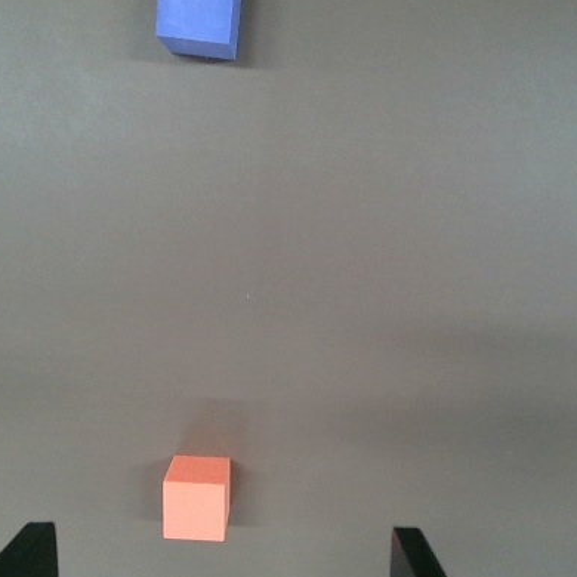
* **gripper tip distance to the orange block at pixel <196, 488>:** 41.1 cm.
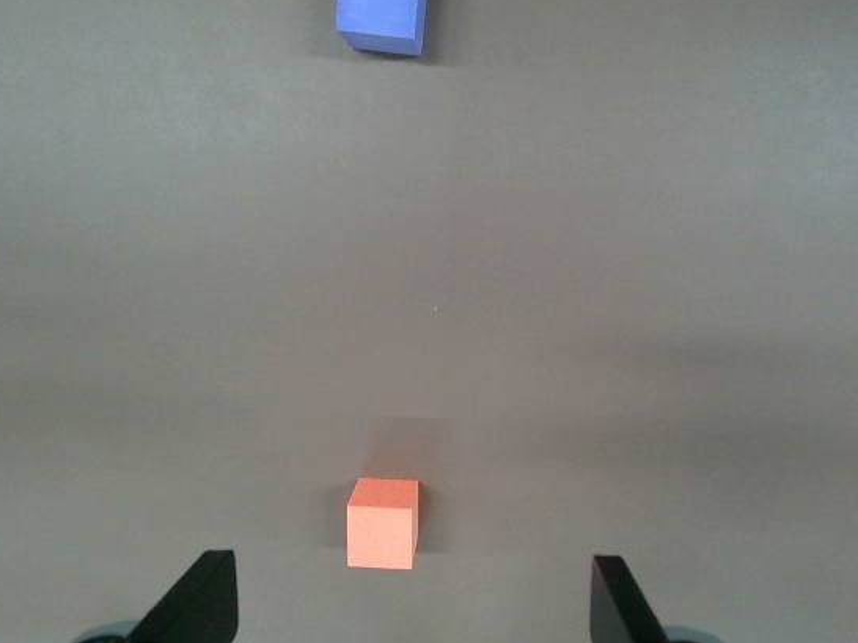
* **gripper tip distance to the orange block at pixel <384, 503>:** 41.8 cm.
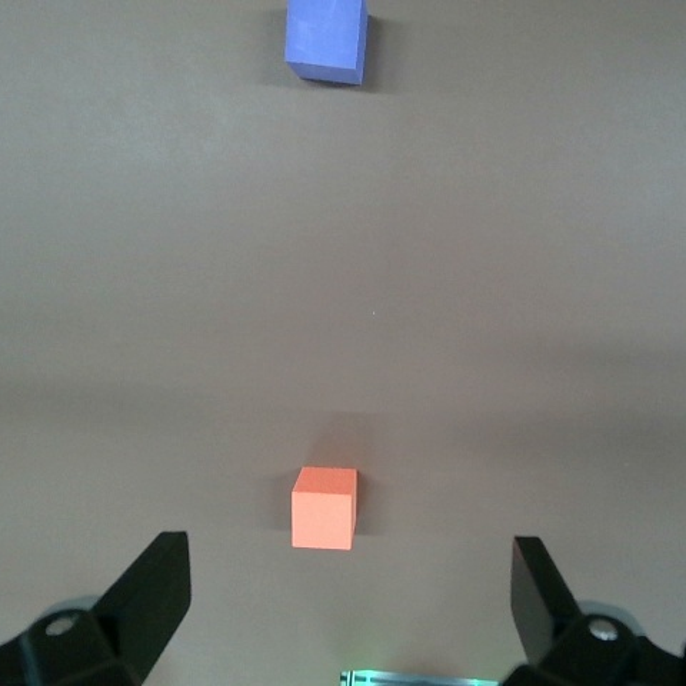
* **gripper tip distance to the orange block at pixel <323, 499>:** 41.1 cm.
